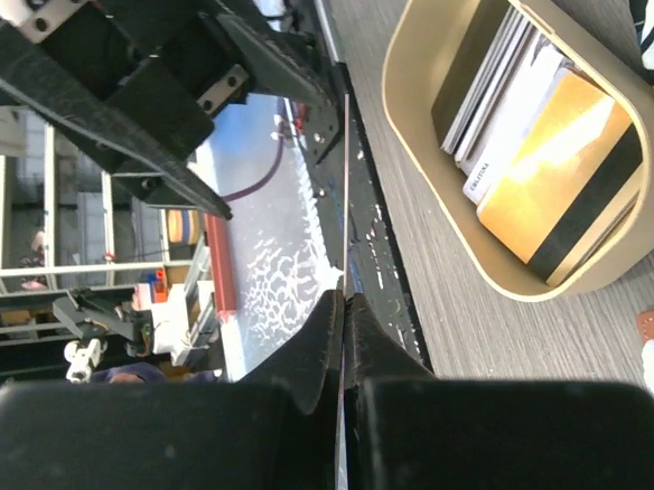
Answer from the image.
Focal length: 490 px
Which is nearer to the camera, would you say: pixel (x=92, y=280) or pixel (x=204, y=25)?

pixel (x=204, y=25)

How far do you reckon pixel (x=622, y=238) is from pixel (x=92, y=280)? Measure in centimeters. Digits only.

395.7

Tell me how far it is between pixel (x=41, y=344) and pixel (x=347, y=86). Measure in centimeters. Digits only.

445.6

camera to pixel (x=622, y=238) distance pls
Measure in centimeters. Digits only.

16.7

How far does pixel (x=401, y=31) lie from the point of view of this shot? Measure in centimeters. Digits only.

28.8

If I'm looking through this camera, how far away is pixel (x=41, y=344)? Measure in centimeters. Digits only.

409.6

Depth estimate for pixel (x=347, y=86), please. Measure in centimeters. Digits only.

44.3

